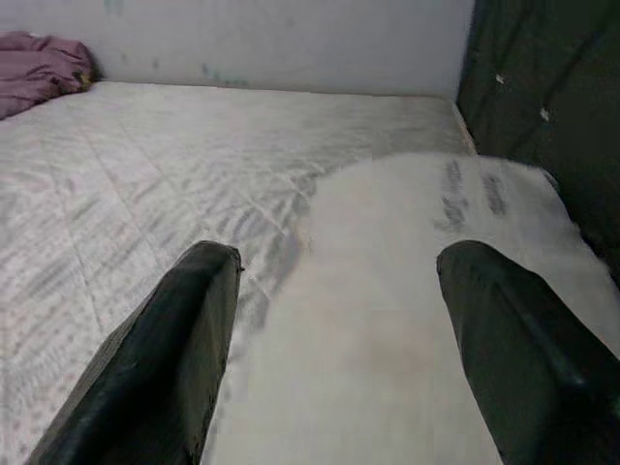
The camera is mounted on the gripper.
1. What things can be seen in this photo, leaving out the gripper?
Purple cloth, pale quilted surface, white sheet-like item, pale wall, dark padded panel
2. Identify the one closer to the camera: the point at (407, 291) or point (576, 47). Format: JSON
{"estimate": "point at (407, 291)"}
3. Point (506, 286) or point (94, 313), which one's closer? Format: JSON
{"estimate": "point (506, 286)"}
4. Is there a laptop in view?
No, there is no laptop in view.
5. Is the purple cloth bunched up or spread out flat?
The purple cloth is bunched up.
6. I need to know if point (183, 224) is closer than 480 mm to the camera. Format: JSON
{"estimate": false}
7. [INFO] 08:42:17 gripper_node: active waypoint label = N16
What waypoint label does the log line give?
The log line gives the waypoint label N16.
